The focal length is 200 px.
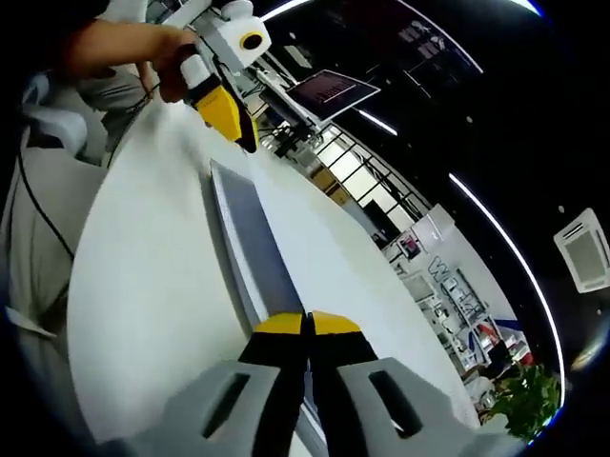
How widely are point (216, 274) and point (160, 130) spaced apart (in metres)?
0.18

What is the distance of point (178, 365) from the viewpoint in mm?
60

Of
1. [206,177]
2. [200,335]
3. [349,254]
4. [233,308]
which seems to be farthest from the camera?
[349,254]

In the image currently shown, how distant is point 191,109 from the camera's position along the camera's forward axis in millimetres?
296

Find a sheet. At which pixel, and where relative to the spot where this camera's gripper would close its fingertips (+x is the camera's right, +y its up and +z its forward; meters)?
(250, 228), offset (-0.059, 0.052, 0.040)

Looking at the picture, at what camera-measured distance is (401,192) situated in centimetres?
518.2

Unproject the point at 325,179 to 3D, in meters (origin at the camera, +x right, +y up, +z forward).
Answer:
(0.572, 1.323, 5.648)

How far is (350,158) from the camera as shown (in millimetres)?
5420

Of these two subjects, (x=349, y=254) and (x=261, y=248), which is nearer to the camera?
(x=261, y=248)

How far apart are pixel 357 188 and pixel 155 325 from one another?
5.77m

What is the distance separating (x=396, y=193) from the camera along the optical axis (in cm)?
523.3

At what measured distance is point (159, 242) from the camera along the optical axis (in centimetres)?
9.9

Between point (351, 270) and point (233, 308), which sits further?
point (351, 270)

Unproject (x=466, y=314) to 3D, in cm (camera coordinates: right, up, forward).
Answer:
(387.7, -215.3, 331.1)

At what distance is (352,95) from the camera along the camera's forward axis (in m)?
0.52

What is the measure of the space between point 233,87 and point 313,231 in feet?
0.90

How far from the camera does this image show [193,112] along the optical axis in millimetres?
294

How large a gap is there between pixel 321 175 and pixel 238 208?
569.3cm
